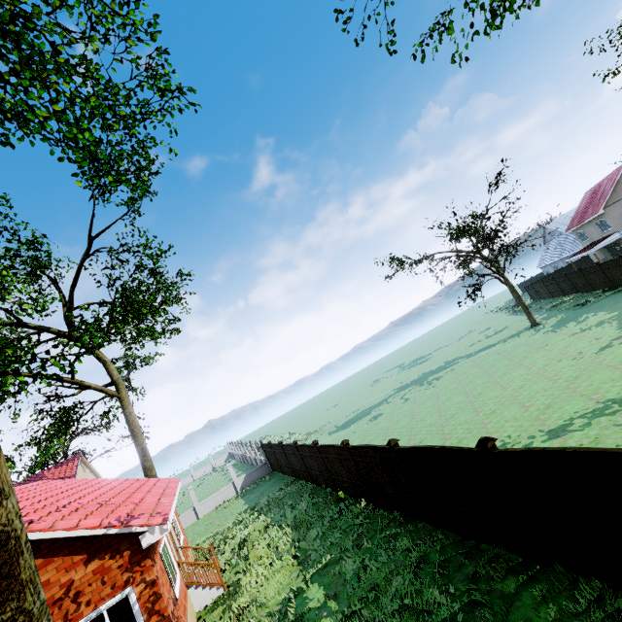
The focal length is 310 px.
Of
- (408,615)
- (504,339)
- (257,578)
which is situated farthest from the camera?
(504,339)

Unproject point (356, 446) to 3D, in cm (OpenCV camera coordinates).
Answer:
(161, 483, 1107)

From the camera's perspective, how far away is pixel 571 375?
1370 cm

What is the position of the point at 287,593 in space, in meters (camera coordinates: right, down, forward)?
(-0.71, 8.43, 9.28)

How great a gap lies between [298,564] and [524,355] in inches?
731

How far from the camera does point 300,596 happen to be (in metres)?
8.84

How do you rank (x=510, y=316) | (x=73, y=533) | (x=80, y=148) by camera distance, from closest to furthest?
(x=73, y=533) < (x=80, y=148) < (x=510, y=316)

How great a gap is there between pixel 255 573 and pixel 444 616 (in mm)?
7781

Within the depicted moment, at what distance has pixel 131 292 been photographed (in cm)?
3122

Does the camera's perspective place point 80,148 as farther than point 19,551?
Yes

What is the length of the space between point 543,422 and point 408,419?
9654mm

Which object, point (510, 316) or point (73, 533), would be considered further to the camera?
point (510, 316)

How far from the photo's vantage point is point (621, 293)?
2330cm

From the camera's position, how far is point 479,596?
5.90m

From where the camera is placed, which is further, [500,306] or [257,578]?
[500,306]

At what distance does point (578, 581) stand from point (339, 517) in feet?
27.3

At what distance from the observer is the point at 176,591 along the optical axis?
30.4ft

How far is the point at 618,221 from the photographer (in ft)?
110

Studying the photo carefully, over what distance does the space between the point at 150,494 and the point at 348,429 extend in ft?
59.0

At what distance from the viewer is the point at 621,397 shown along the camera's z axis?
1010 centimetres

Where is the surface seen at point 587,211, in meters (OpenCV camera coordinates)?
(33.01, -11.89, 37.12)

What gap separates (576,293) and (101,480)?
138 feet

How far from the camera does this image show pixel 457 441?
43.4 ft
